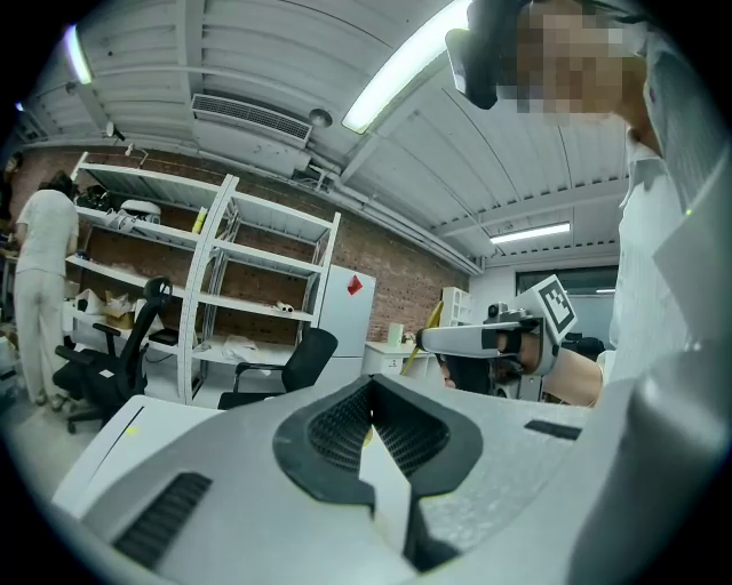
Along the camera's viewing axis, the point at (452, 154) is 147cm out.
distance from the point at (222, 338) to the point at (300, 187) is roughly 193cm
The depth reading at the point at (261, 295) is 171cm.
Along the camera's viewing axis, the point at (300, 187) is 191cm out.
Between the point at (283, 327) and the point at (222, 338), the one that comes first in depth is the point at (222, 338).
